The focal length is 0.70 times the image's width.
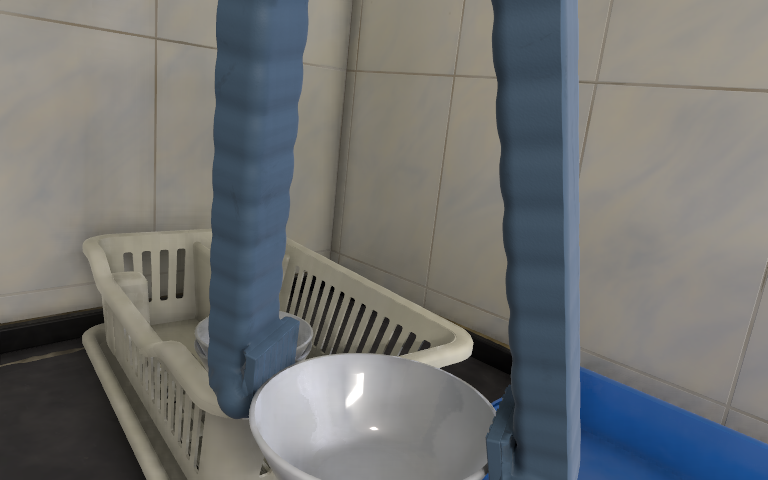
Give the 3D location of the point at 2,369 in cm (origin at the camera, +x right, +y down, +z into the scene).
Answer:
(-42.3, 14.4, 60.2)

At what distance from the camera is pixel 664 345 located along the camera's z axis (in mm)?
597

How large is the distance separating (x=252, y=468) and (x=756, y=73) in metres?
0.568

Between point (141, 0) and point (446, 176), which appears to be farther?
point (446, 176)

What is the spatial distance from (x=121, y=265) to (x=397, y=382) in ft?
1.657

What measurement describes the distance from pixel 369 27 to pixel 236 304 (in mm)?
717

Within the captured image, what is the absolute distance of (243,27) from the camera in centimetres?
19.4

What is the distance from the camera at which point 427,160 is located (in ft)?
2.647

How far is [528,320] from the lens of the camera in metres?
0.189

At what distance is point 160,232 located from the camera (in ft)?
2.352

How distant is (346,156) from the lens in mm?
931

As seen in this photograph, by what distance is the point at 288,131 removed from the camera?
229 millimetres

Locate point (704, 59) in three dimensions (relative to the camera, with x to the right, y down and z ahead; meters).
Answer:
(0.321, -0.181, 0.544)

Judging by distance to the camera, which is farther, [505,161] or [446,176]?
[446,176]

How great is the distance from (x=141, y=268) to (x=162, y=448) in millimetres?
277

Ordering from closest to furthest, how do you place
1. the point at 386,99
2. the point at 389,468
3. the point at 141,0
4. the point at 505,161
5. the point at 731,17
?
the point at 505,161, the point at 389,468, the point at 731,17, the point at 141,0, the point at 386,99

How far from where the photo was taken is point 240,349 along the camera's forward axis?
0.867 feet

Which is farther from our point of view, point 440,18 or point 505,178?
point 440,18

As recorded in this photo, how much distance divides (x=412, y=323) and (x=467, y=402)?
0.252 m

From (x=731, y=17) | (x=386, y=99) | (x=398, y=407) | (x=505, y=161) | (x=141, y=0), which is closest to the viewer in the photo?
(x=505, y=161)

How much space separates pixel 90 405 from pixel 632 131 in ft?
2.113

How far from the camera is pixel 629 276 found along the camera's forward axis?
616mm

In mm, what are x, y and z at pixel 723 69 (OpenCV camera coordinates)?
(334, -168, 534)
